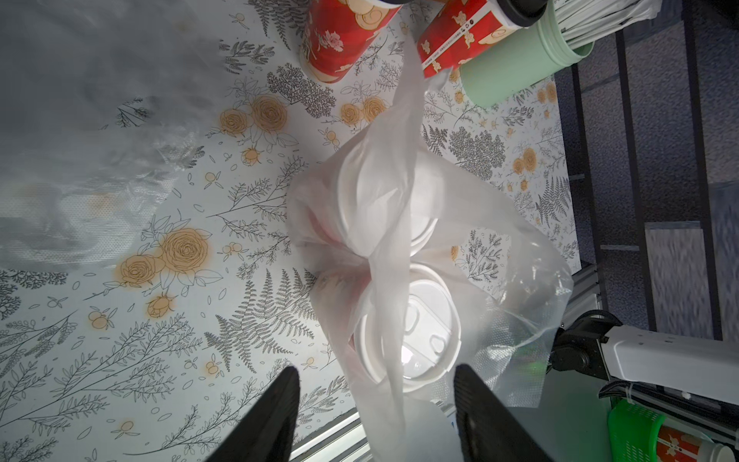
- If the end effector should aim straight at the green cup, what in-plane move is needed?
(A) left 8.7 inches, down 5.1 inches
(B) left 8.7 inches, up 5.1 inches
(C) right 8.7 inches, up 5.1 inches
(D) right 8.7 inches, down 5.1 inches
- (C) right 8.7 inches, up 5.1 inches
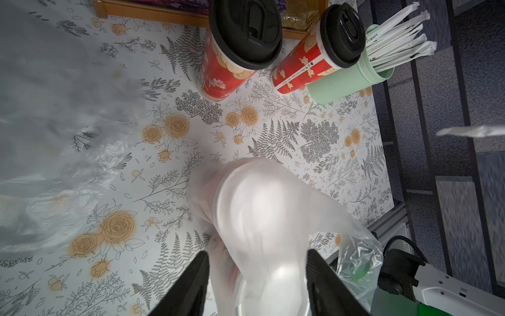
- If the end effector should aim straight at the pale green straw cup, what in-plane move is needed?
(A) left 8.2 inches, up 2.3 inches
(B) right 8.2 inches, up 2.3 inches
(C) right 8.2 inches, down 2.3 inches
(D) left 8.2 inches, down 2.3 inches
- (B) right 8.2 inches, up 2.3 inches
